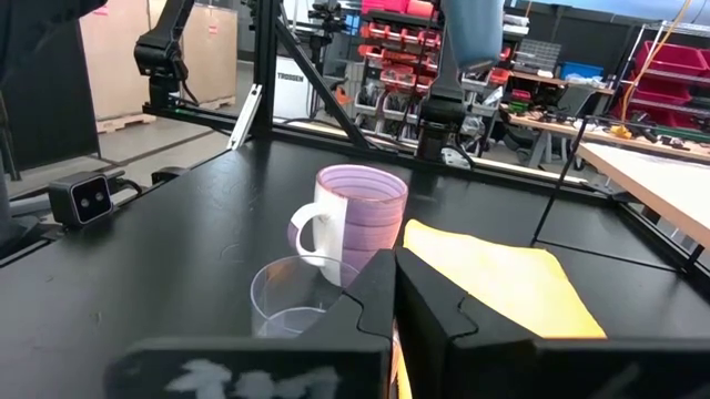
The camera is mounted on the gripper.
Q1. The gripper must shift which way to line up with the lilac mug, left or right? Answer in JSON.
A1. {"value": "left"}

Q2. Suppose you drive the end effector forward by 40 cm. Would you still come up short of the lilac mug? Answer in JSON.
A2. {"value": false}

